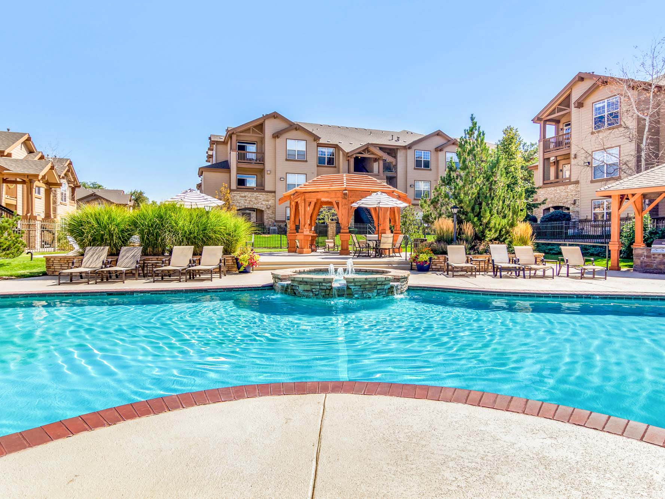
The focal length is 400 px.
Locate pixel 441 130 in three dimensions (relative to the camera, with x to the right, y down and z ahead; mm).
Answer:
(9637, -10593, 35509)

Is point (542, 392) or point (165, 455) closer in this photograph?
point (165, 455)

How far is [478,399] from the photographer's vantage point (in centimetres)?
303

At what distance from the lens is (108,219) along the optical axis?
12.5 metres

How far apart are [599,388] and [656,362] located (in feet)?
4.78

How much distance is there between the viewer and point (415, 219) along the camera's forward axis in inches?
977

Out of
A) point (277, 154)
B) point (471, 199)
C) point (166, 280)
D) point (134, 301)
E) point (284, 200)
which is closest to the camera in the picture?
point (134, 301)

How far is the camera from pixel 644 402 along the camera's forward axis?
381 cm

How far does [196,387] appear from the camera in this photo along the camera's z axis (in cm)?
433

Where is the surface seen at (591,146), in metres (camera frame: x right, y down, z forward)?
(15.84, -6.27, 24.18)

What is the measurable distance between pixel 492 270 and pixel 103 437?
12713 millimetres

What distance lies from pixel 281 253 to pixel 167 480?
53.9 feet

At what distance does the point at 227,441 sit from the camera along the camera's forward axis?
2.51m

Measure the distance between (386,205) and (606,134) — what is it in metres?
16.3

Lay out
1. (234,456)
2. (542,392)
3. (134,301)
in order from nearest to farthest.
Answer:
(234,456), (542,392), (134,301)

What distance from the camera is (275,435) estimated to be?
2559 millimetres

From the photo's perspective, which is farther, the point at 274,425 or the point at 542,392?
the point at 542,392

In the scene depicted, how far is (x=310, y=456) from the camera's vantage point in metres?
2.31

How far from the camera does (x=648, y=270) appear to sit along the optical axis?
42.4 ft

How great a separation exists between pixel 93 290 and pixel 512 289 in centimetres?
966

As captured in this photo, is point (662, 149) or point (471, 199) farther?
point (662, 149)

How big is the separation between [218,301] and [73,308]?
281 cm

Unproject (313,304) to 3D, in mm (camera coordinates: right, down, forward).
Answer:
(-406, 1172, 8688)
